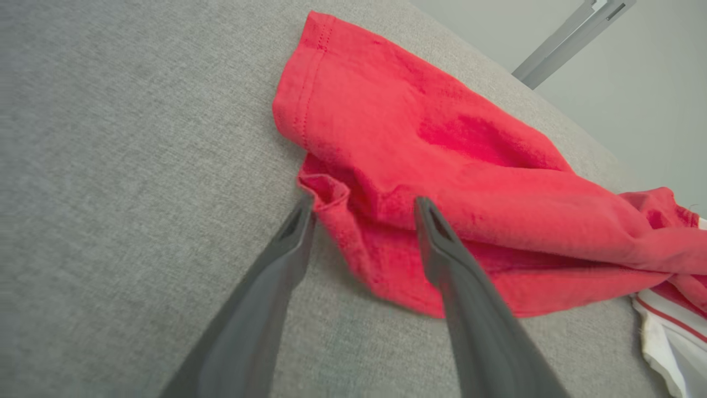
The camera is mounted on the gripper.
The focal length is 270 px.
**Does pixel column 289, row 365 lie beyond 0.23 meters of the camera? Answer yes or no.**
no

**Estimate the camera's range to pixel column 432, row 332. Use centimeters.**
roughly 12.7 centimeters

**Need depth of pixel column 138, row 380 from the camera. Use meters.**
roughly 0.086 meters

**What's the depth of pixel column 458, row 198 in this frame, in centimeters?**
roughly 12.5 centimeters

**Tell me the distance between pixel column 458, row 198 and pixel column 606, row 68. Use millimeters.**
roughly 732 millimeters

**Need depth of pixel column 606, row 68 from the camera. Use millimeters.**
roughly 569 millimeters

